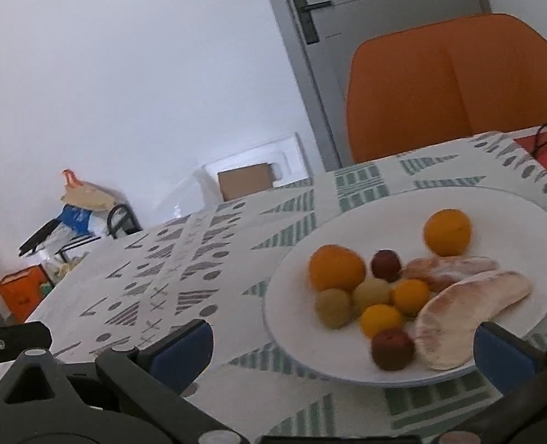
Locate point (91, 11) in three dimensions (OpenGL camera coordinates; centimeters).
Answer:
(-90.5, 98.1, -162.5)

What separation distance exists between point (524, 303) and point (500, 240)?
0.067m

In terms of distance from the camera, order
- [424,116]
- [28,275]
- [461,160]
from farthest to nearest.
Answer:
[28,275], [424,116], [461,160]

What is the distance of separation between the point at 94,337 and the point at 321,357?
274mm

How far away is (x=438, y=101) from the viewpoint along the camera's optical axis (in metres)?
0.720

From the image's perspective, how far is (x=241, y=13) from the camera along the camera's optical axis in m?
1.564

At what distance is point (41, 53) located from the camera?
5.694ft

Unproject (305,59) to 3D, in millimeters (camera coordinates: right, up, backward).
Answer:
(118, 675, -1609)

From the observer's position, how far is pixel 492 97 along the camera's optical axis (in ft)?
2.264

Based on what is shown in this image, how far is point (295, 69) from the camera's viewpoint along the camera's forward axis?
162.9cm

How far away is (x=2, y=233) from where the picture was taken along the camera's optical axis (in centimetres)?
225.8

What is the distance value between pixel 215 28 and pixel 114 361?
69.37 inches

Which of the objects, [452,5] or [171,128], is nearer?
[452,5]

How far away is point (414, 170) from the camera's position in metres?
0.460

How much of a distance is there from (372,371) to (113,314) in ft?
0.999

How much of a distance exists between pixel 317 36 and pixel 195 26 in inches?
20.98

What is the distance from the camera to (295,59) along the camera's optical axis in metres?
1.611

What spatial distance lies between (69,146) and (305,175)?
124.9 cm

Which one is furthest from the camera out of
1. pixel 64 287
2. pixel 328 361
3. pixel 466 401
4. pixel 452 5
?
pixel 452 5

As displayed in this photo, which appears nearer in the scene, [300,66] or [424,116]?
[424,116]

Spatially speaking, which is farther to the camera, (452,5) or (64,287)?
(452,5)

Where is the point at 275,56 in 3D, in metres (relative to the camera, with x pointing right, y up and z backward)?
(-0.008, 0.694, -1.627)

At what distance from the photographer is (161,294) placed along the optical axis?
0.410 metres
